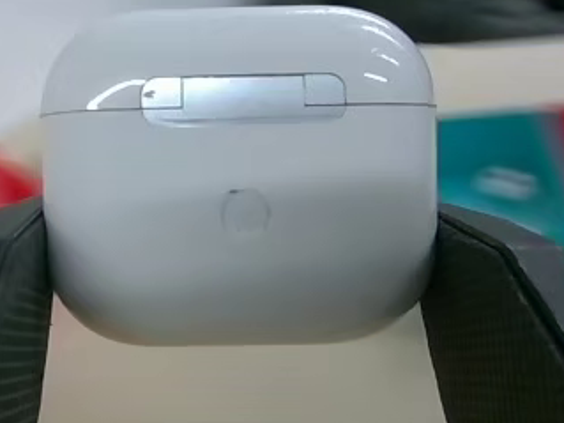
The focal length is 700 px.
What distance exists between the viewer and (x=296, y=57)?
0.289 ft

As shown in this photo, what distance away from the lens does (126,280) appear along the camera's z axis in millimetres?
87

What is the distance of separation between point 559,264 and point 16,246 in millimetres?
60

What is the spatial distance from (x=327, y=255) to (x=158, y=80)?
31 mm

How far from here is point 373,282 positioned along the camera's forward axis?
0.091 metres

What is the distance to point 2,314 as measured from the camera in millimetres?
70

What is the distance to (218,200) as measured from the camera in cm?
8.7

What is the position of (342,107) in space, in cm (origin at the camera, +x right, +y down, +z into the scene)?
(0.7, -1.3, 8.8)

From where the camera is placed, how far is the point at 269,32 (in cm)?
8.9

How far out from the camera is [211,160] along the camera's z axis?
0.086 meters

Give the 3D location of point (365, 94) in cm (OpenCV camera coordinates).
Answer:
(1.0, -1.5, 8.9)

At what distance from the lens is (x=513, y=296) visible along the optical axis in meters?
0.075

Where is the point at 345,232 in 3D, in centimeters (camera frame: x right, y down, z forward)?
(0.8, 0.3, 8.9)

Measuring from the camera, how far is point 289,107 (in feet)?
0.285

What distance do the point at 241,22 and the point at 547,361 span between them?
0.172ft

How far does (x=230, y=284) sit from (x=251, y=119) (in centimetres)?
2.1

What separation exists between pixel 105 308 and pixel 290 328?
0.024m

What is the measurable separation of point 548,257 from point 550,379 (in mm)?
16
